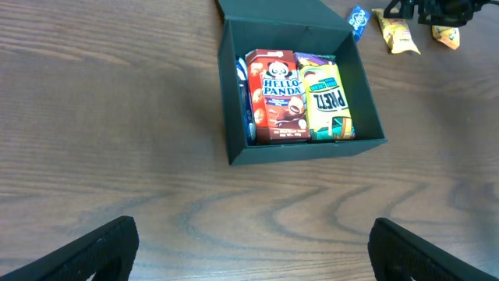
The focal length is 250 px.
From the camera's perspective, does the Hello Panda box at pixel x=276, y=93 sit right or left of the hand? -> right
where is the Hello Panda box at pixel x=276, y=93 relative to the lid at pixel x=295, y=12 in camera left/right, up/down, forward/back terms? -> 1.3 inches to the left, 5.2 inches down, 1.5 inches back
